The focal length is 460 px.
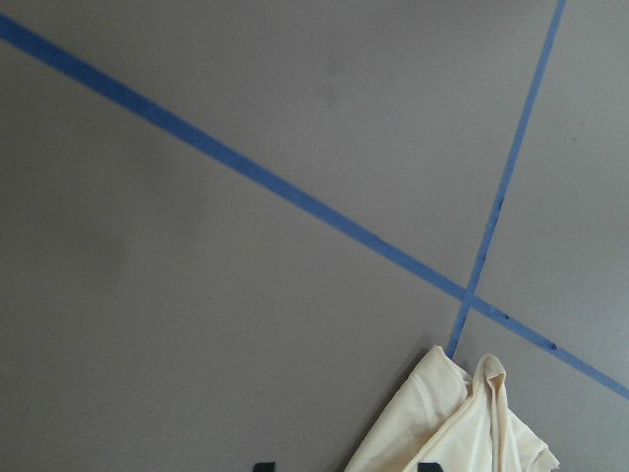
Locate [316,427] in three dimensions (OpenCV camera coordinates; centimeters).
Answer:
(0.1, 12.0, 28.7)

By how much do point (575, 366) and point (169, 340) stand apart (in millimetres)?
382

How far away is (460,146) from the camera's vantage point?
347 millimetres

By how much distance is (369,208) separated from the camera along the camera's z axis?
0.299m

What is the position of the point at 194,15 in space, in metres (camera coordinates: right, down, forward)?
(-0.063, -0.116, 0.242)

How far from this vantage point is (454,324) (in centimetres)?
34.1

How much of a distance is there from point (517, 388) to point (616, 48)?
0.358 m

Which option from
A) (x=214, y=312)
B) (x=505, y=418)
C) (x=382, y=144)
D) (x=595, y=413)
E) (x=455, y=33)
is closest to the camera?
(x=214, y=312)

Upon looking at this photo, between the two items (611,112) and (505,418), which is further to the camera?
(611,112)

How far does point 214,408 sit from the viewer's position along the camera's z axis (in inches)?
9.96

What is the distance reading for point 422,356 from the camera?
331 millimetres

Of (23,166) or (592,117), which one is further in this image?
(592,117)

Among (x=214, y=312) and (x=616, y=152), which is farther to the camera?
(x=616, y=152)

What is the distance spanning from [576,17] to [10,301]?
1.642 ft

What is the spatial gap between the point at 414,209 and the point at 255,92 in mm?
135

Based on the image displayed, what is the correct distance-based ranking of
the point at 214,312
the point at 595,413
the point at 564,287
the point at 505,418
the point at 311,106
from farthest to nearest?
the point at 595,413
the point at 564,287
the point at 505,418
the point at 311,106
the point at 214,312

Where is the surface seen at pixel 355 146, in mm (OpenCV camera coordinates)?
(26, -57, 294)

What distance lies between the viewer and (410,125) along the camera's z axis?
0.320 m

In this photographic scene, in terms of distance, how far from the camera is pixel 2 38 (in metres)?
0.198

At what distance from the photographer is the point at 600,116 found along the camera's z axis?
453mm

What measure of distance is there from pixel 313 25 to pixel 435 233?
161 mm

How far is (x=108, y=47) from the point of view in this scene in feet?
0.723
